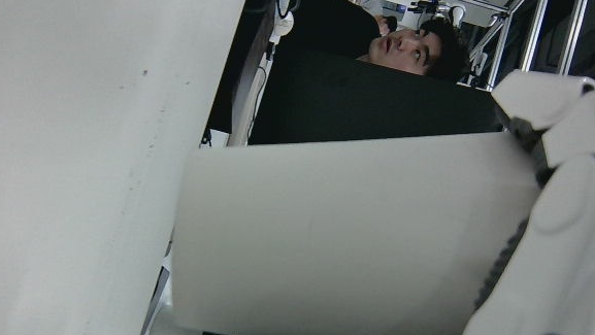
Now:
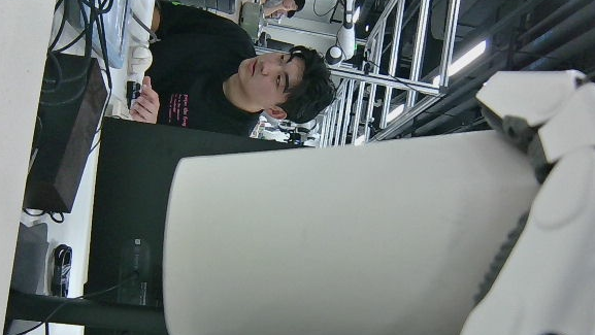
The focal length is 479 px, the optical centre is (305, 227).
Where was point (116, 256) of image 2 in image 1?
hidden
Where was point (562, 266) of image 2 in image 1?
moved
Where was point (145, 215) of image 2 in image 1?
hidden
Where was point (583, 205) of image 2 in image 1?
moved
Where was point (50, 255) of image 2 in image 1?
hidden
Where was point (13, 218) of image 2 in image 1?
[207, 103]
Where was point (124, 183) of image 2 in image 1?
[288, 112]
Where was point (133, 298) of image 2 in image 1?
hidden
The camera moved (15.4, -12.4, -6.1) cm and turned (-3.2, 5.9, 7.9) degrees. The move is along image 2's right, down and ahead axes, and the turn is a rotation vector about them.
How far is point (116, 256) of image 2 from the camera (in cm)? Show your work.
In image 1: hidden, so can't triangulate
Estimated depth ≈ 72.7 cm
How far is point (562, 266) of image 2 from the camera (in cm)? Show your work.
In image 1: it moved, so can't triangulate
Estimated depth ≈ 9.0 cm
